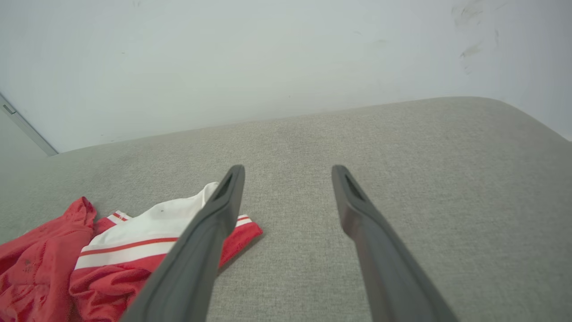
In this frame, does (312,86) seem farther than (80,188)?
Yes

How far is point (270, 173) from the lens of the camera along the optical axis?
0.293 metres

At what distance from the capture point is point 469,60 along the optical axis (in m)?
0.508

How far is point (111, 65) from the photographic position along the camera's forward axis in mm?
595

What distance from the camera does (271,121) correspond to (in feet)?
1.432

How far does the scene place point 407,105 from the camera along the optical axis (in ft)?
1.298

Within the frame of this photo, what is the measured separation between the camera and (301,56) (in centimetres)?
54.0

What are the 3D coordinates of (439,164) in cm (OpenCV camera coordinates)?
(18.6, 0.7, 25.9)

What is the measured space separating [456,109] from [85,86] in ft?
3.128

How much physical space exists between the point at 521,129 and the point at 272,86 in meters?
0.503

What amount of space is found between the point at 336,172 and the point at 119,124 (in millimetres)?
859

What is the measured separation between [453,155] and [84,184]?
570 millimetres

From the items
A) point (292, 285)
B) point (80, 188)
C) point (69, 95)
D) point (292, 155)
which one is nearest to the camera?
point (292, 285)

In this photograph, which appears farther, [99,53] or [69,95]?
[69,95]

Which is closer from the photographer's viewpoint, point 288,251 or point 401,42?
point 288,251

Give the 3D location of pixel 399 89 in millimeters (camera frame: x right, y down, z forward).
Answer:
(302, -183, 568)

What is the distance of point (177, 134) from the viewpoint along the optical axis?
470mm

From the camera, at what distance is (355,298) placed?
16.8cm

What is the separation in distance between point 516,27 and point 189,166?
2.472 feet

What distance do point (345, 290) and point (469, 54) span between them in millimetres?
625

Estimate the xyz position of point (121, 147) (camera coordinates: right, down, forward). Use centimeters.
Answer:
(-36.2, -2.4, 47.3)

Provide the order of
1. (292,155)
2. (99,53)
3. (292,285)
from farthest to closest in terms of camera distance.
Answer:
(99,53) > (292,155) > (292,285)

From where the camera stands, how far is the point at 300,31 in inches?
19.96
